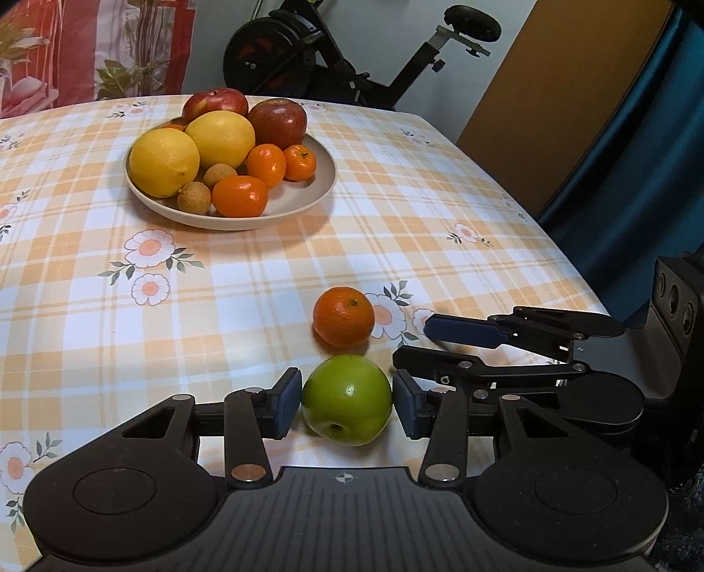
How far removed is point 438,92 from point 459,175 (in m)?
1.03

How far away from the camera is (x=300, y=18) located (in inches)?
36.38

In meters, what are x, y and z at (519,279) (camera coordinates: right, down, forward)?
(0.195, -0.022, 0.331)

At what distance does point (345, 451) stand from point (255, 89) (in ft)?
4.84

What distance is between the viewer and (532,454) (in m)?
0.06

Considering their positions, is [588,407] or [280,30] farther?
[280,30]

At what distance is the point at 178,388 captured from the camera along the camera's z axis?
16.0 centimetres

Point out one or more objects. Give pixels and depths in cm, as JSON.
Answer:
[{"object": "green apple", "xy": [346, 399], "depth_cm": 13.5}]

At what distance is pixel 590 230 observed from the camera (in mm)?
529

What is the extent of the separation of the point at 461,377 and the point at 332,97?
1270 mm

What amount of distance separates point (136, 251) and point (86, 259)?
0.04 m

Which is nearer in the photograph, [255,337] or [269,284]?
[255,337]

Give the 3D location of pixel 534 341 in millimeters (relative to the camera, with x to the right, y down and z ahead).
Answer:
(125, 28, 191)

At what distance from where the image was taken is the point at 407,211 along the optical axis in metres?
0.34

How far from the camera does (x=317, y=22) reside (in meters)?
0.93

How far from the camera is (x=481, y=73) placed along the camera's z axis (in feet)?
3.40

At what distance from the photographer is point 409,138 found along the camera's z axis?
0.48m
